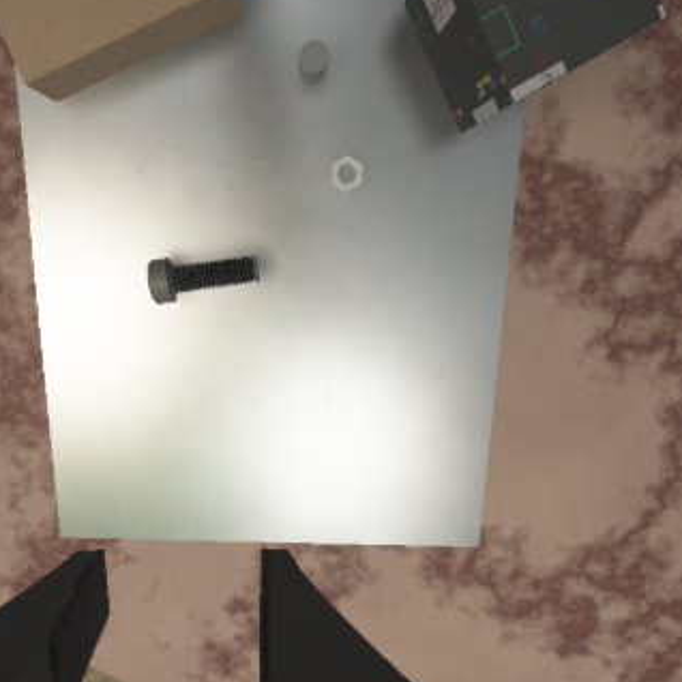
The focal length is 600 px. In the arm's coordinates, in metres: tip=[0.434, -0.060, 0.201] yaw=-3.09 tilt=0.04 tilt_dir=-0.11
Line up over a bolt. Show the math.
Bolt: pixel (198, 275)
Spot straight below the gripper: (254, 357)
Gap right in the picture ≈ -0.029 m
Gap up in the picture ≈ 0.049 m
Picture right, in the arm's axes = (cos(yaw), sin(yaw)) = (cos(-3.09), sin(-3.09)) = (-0.999, -0.052)
Picture up, in the arm's axes = (-sin(yaw), cos(yaw)) = (0.052, -0.999)
Move = gap right · picture right + gap up · picture up = -0.029 · (-0.999, -0.052) + 0.049 · (0.052, -0.999) = (0.032, -0.047) m
Target = tip + move = (0.434, -0.060) + (0.032, -0.047) = (0.466, -0.107) m
Distance to move = √(0.032² + (-0.047)²) = 0.057 m
Lined up before the move (within 0.02 m)? 0.057 ≥ 0.02, so no
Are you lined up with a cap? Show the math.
Cap: pixel (314, 61)
Spot straight below the gripper: (254, 357)
Gap right in the picture ≈ 0.033 m
Gap up in the picture ≈ 0.152 m
Picture right, in the arm's axes = (cos(yaw), sin(yaw)) = (cos(-3.09), sin(-3.09)) = (-0.999, -0.052)
Picture up, in the arm's axes = (-sin(yaw), cos(yaw)) = (0.052, -0.999)
Move = gap right · picture right + gap up · picture up = 0.033 · (-0.999, -0.052) + 0.152 · (0.052, -0.999) = (-0.025, -0.154) m
Target = tip + move = (0.434, -0.060) + (-0.025, -0.154) = (0.409, -0.214) m
Distance to move = √((-0.025)² + (-0.154)²) = 0.156 m
Lined up (within 0.02 m)? 0.156 ≥ 0.02, so no
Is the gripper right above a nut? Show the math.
Nut: pixel (357, 170)
Spot straight below the gripper: (254, 357)
Gap right in the picture ≈ 0.056 m
Gap up in the picture ≈ 0.102 m
Picture right, in the arm's axes = (cos(yaw), sin(yaw)) = (cos(-3.09), sin(-3.09)) = (-0.999, -0.052)
Picture up, in the arm's axes = (-sin(yaw), cos(yaw)) = (0.052, -0.999)
Move = gap right · picture right + gap up · picture up = 0.056 · (-0.999, -0.052) + 0.102 · (0.052, -0.999) = (-0.051, -0.105) m
Target = tip + move = (0.434, -0.060) + (-0.051, -0.105) = (0.383, -0.165) m
Distance to move = √((-0.051)² + (-0.105)²) = 0.117 m
Lined up (within 0.02 m)? 0.117 ≥ 0.02, so no
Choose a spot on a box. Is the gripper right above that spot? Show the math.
Box: pixel (520, 37)
Spot straight below the gripper: (254, 357)
Gap right in the picture ≈ 0.112 m
Gap up in the picture ≈ 0.143 m
Picture right, in the arm's axes = (cos(yaw), sin(yaw)) = (cos(-3.09), sin(-3.09)) = (-0.999, -0.052)
Picture up, in the arm's axes = (-sin(yaw), cos(yaw)) = (0.052, -0.999)
Move = gap right · picture right + gap up · picture up = 0.112 · (-0.999, -0.052) + 0.143 · (0.052, -0.999) = (-0.104, -0.149) m
Target = tip + move = (0.434, -0.060) + (-0.104, -0.149) = (0.330, -0.209) m
Distance to move = √((-0.104)² + (-0.149)²) = 0.182 m
Lined up (within 0.02 m)? 0.182 ≥ 0.02, so no
